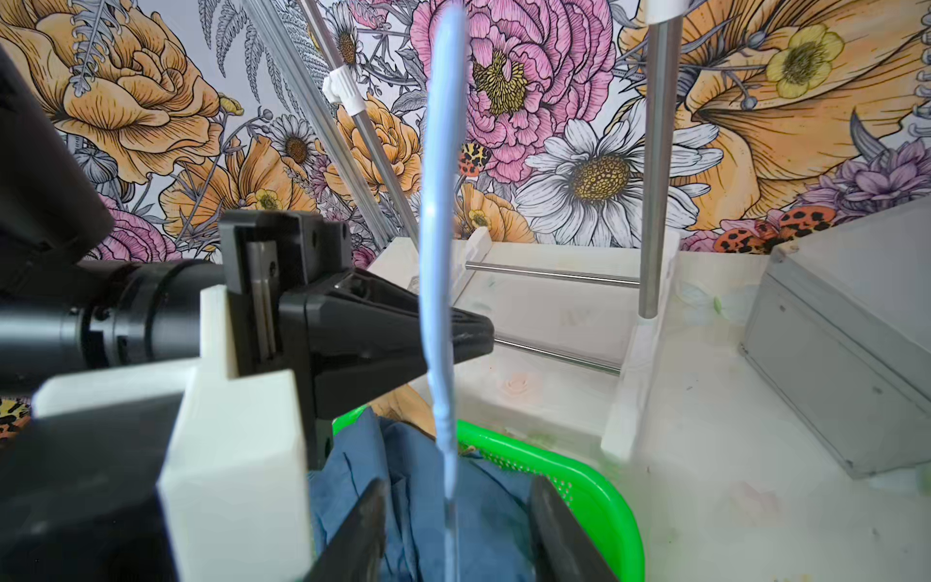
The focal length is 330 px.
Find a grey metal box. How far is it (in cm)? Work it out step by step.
Pixel: (839, 326)
Edge pixels: (836, 226), (836, 459)
Size in pixels = 459 - 226 = 233 px
True size ~ 21.5 cm
Distance = focal length * true size / size in pixels = 330 * 21.5 / 233 = 30.5 cm
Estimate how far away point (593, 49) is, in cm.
46.0
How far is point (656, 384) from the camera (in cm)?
43.5
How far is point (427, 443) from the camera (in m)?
0.343
